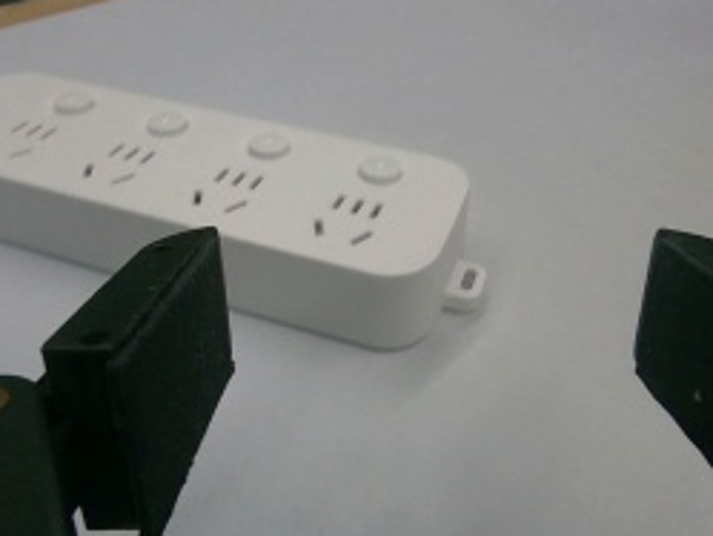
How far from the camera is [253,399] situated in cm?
18.1

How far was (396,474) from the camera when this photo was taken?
161 mm

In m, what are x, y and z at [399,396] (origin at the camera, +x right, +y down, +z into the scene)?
(0.013, 0.038, 0.180)

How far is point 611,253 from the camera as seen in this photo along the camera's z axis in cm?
23.0

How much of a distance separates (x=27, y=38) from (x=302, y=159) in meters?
0.257

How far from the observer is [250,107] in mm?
316

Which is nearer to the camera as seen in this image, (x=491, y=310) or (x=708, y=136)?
(x=491, y=310)

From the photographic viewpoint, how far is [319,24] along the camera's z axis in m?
0.409

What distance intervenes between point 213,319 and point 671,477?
130 mm

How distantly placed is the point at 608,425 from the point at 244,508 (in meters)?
0.102

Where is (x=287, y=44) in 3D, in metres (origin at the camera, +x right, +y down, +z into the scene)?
(-0.040, -0.133, 0.380)

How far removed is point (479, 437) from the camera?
169 mm

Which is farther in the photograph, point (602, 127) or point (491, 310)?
point (602, 127)

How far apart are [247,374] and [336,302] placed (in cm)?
3.4

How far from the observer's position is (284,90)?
332mm

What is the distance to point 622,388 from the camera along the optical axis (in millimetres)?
181

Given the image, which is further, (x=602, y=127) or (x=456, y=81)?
(x=456, y=81)
